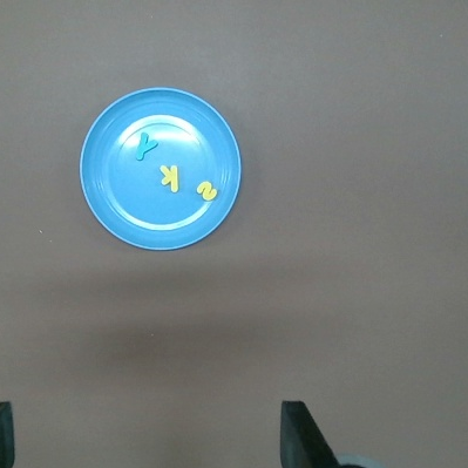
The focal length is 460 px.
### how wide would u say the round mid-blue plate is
~198 mm.

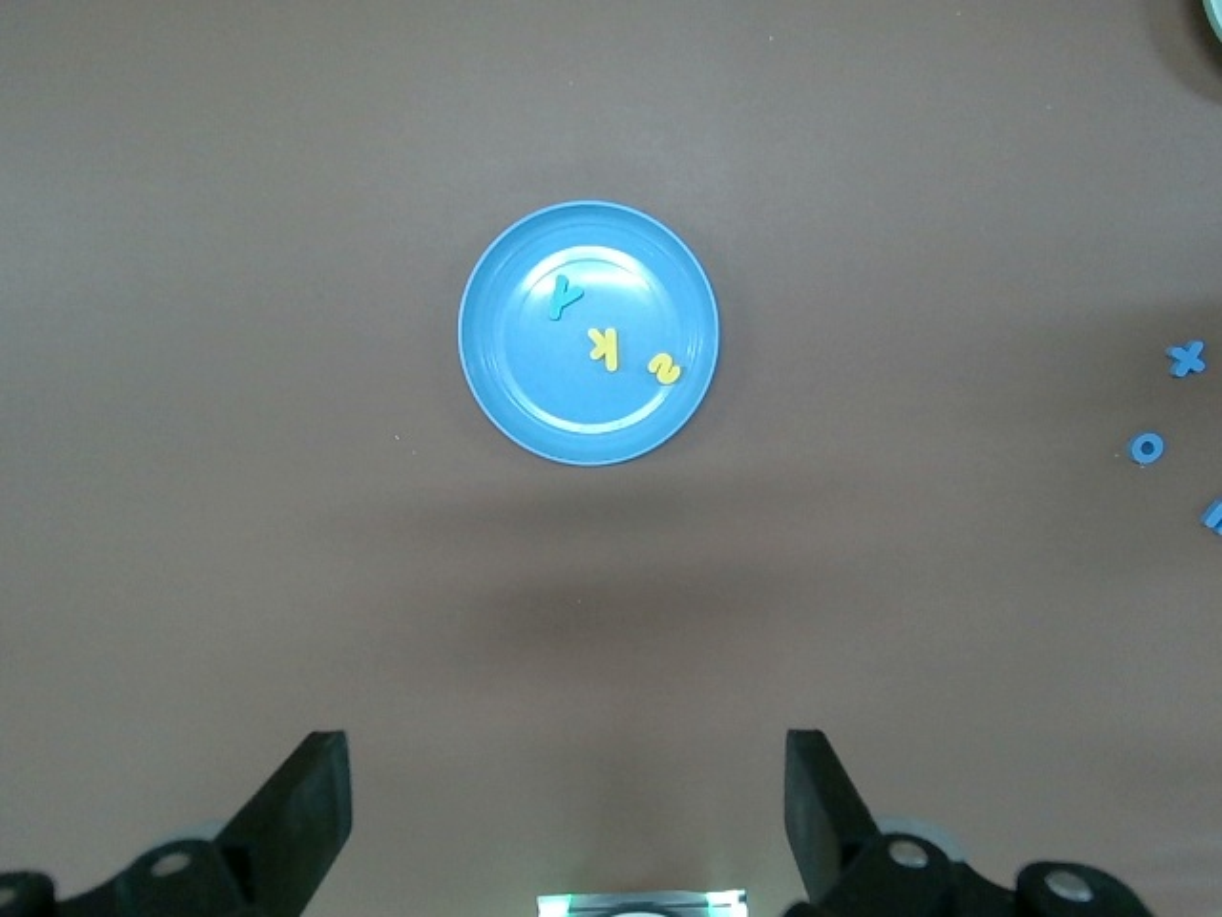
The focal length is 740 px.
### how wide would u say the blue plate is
~199 mm.

